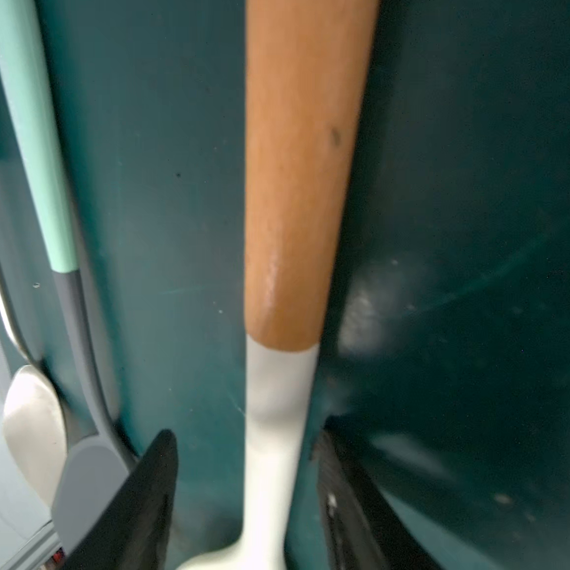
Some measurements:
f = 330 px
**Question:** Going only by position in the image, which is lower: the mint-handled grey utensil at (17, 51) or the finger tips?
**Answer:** The finger tips.

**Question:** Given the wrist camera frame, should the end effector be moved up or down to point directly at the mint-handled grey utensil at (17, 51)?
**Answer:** Up.

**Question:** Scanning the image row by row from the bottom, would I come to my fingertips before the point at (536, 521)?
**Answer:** No.

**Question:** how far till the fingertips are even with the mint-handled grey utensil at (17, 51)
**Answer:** About 64 millimeters.

